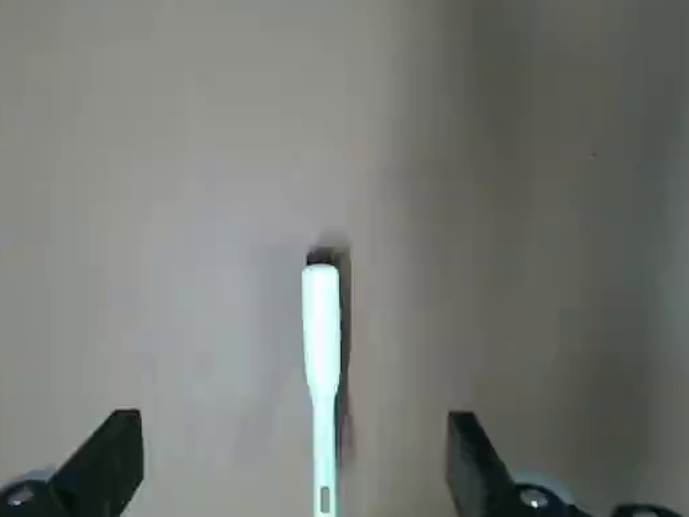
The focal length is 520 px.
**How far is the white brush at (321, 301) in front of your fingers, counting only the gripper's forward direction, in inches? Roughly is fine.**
15 in

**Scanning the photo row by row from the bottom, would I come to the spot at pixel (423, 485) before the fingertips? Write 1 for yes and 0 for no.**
1

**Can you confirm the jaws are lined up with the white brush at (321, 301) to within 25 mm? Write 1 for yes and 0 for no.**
0

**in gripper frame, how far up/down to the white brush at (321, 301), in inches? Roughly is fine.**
2 in down

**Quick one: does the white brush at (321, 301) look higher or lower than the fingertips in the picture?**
higher

